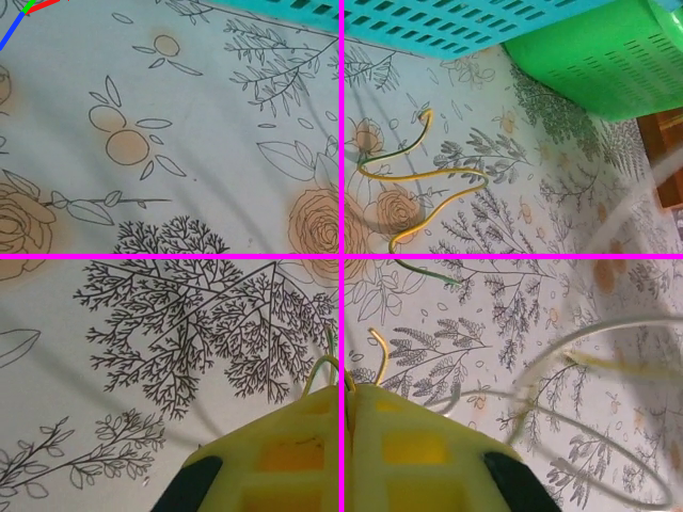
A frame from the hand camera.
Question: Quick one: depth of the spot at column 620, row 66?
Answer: 28.4 cm

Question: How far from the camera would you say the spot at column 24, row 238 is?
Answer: 10.7 cm

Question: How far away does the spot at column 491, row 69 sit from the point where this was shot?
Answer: 28.4 cm

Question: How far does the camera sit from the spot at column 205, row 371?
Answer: 12.7 cm

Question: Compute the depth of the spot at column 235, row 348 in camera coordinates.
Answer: 13.4 cm

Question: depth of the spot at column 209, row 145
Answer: 14.4 cm

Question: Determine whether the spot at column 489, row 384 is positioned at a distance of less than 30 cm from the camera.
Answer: yes

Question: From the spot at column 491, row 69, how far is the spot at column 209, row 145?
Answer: 22.3 cm

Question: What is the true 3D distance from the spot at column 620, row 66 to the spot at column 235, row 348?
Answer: 31.5 cm

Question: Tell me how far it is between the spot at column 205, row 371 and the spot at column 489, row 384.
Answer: 14.4 cm

